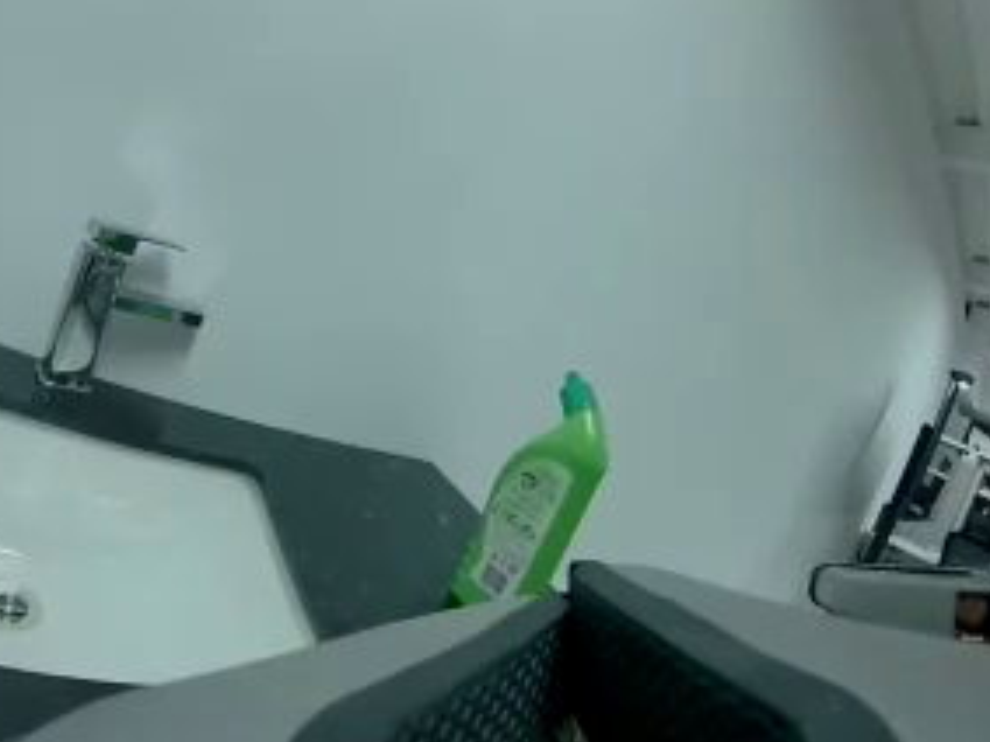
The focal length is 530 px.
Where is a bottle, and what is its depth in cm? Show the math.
Pixel: (536, 495)
Endpoints: (499, 480), (581, 519)
Apparent size = sqrt((581 - 499)**2 + (519 - 480)**2) = 91 px
True size ~ 8.3 cm
Depth = focal length * true size / apparent size = 530 * 8.3 / 91 = 48.3 cm
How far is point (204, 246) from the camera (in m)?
0.539
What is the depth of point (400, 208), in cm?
69.2
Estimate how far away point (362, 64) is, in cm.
60.4
